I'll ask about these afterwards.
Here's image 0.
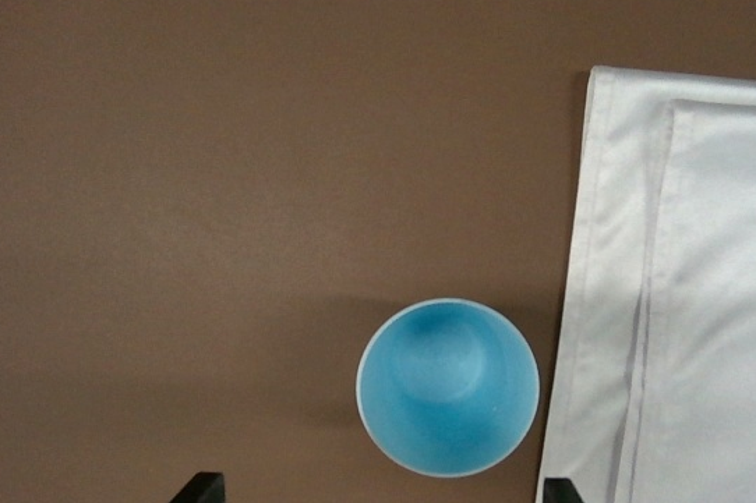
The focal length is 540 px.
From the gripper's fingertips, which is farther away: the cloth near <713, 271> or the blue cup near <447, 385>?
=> The cloth
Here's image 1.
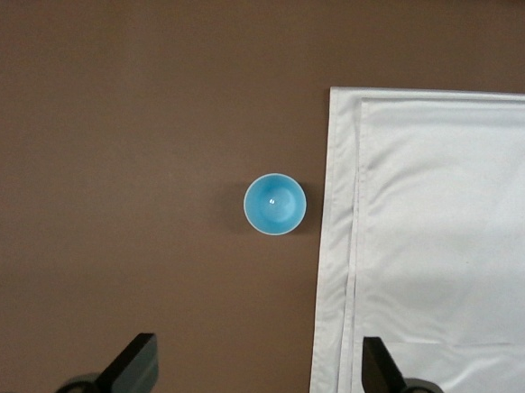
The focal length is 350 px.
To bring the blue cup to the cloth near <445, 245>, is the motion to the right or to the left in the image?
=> Right
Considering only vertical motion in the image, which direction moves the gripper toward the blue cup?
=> Up
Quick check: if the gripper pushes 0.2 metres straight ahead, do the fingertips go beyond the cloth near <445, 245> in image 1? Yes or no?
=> No
